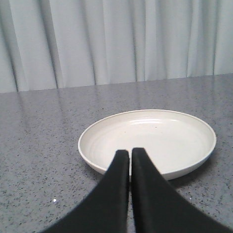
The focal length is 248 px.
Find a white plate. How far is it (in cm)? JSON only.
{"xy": [147, 140], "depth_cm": 39.2}
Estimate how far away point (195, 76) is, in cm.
77.6
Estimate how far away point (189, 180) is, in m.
0.30
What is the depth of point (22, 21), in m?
0.70
